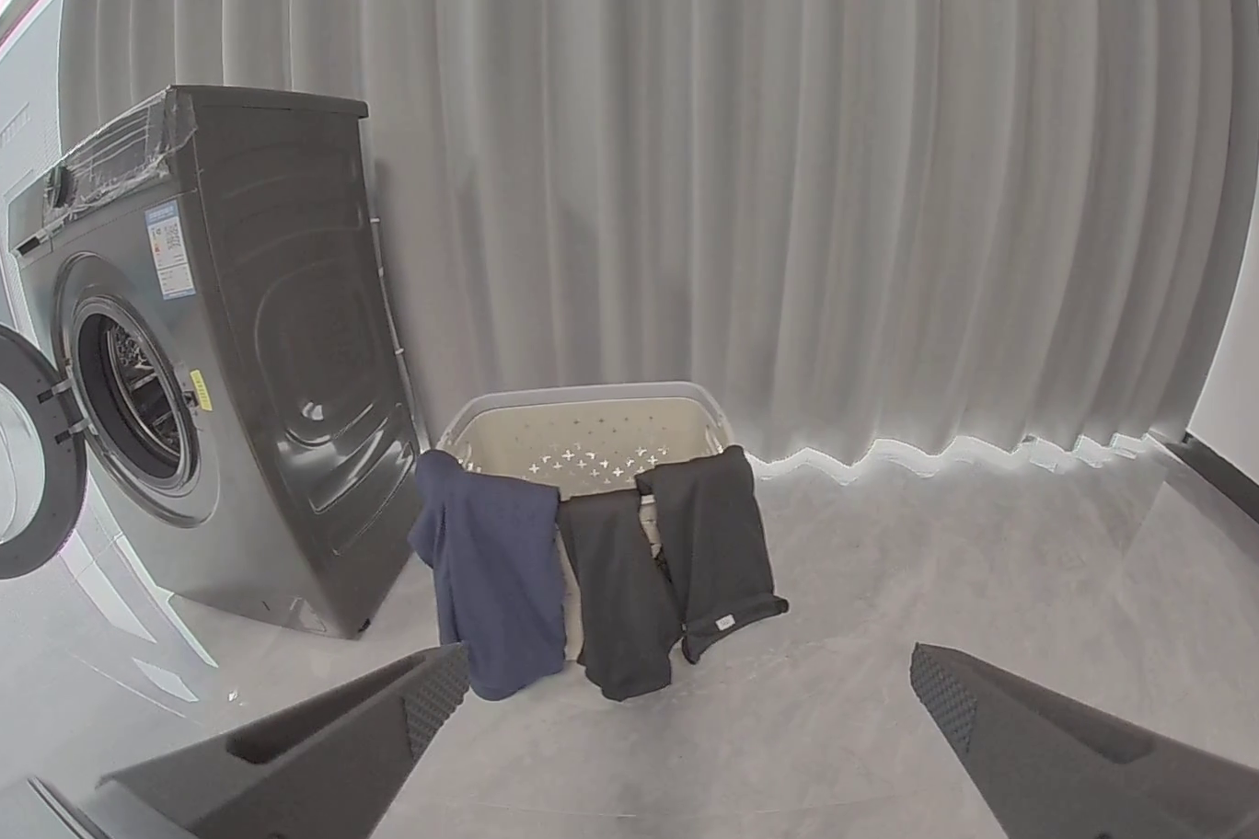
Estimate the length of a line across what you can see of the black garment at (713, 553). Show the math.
Real span ≈ 12.5 cm
Opposite edges: (667, 566), (765, 539)
Apparent span = sqrt((765 - 667)^2 + (566 - 539)^2) = 102 px
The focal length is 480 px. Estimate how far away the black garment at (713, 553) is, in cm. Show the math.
Distance from the camera = focal length * real span / apparent span = 480 * 12.5 / 102 = 58.8 cm
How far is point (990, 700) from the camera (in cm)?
7.4
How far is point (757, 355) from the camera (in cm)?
106.3
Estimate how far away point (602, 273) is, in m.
0.926
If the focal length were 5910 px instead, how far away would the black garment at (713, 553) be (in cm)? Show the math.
Distance from the camera = focal length * real span / apparent span = 5910 * 12.5 / 102 = 724.3 cm
